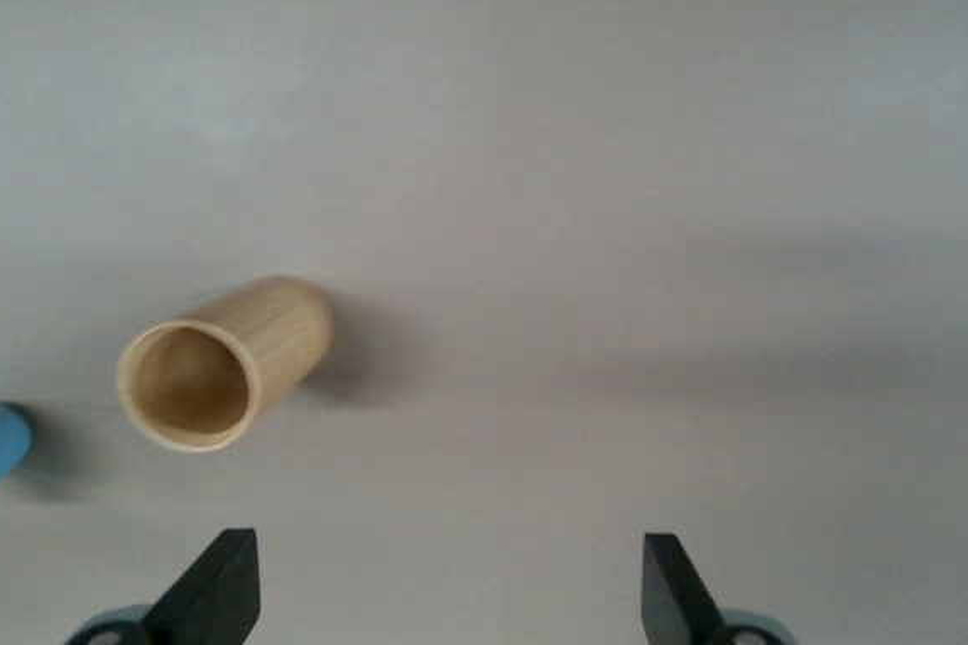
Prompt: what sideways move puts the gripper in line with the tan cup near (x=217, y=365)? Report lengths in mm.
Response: 187 mm to the left

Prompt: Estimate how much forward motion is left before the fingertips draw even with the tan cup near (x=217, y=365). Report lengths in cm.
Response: approximately 29.9 cm

